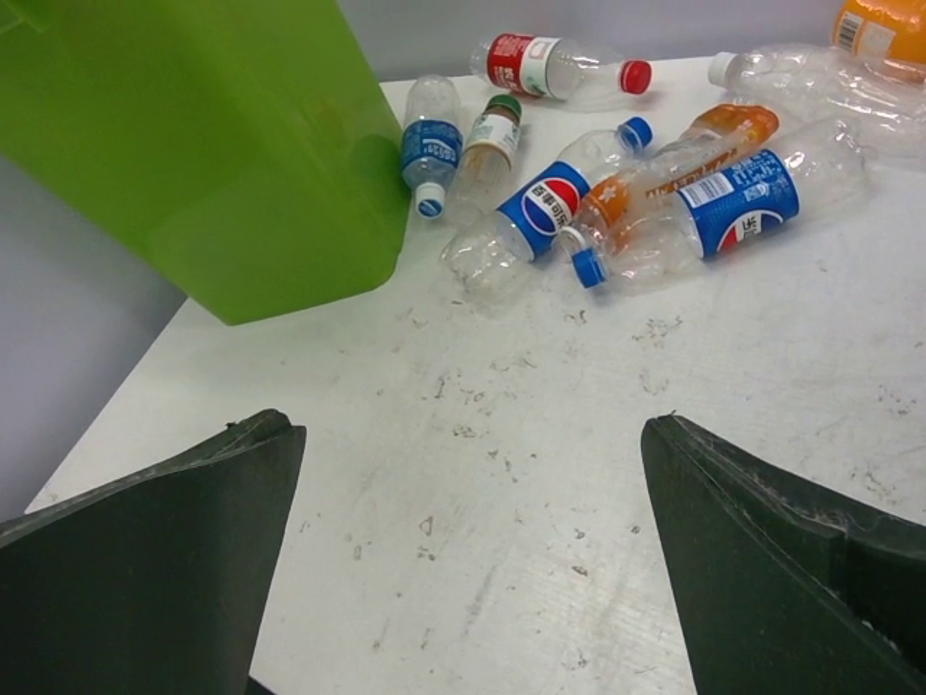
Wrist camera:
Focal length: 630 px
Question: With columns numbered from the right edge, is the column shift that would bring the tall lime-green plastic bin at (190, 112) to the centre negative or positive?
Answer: negative

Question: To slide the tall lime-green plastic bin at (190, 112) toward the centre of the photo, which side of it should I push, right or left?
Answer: left

